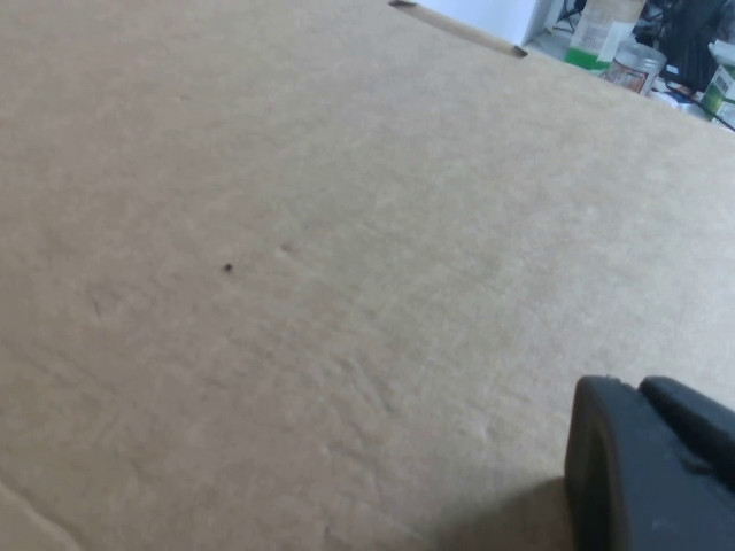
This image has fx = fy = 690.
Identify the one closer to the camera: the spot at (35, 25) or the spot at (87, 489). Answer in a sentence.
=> Between the spot at (35, 25) and the spot at (87, 489), the one more in the foreground is the spot at (87, 489).
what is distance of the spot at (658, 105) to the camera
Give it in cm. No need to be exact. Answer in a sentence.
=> The estimated depth of the spot at (658, 105) from the camera is 25 centimeters.
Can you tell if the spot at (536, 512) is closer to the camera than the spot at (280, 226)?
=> Yep
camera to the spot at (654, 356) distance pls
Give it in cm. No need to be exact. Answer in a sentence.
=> The spot at (654, 356) is at a depth of 15 centimeters.
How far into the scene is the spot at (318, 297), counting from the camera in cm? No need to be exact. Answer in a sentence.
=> The camera sees the spot at (318, 297) at a depth of 14 centimeters.
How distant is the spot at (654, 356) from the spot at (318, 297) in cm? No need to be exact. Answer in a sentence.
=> The real-world distance between the spot at (318, 297) and the spot at (654, 356) is approximately 7 centimeters.
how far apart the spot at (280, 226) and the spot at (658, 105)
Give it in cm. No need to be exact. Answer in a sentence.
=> The vector from the spot at (280, 226) to the spot at (658, 105) has a length of 16 centimeters.
